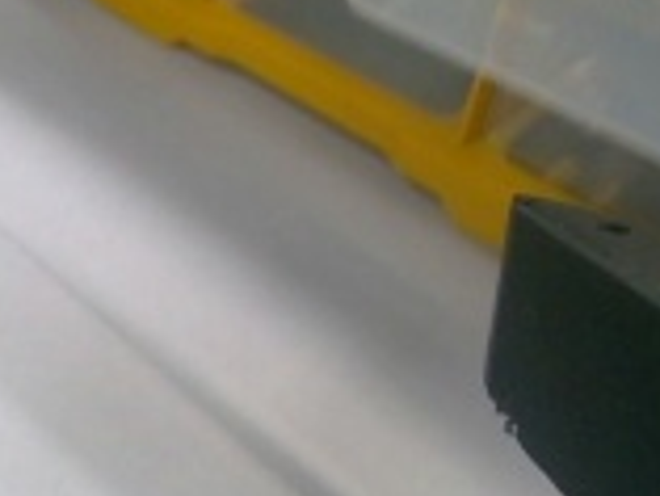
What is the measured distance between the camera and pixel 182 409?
0.261m

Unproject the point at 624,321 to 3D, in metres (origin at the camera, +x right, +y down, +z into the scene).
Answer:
(0.024, 0.006, 0.087)

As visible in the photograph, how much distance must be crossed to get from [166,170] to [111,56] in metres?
0.073

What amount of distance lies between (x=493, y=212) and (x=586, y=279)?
8.74 inches

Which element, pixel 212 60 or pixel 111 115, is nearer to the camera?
pixel 111 115

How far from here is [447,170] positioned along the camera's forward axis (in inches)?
12.33

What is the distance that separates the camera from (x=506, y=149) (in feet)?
1.030

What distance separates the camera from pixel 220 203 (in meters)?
0.320

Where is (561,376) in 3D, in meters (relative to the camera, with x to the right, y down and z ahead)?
(0.021, 0.012, 0.095)

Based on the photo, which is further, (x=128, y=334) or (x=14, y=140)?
(x=14, y=140)

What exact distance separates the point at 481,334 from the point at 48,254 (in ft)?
0.453

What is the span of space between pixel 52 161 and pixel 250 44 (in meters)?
0.088

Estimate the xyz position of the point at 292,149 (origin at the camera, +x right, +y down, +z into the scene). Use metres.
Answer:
(-0.015, -0.037, 0.343)

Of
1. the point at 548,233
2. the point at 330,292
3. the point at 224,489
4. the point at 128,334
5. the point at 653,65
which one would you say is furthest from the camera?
the point at 330,292

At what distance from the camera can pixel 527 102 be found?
0.302m

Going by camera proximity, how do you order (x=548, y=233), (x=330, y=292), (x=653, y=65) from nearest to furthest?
1. (x=548, y=233)
2. (x=653, y=65)
3. (x=330, y=292)

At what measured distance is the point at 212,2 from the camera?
0.360 metres

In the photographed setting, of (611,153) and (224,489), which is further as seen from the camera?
(611,153)

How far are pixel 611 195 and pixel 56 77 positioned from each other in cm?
20.5

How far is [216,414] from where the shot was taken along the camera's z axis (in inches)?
10.31

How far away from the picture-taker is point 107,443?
250mm

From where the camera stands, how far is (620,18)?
0.166 metres
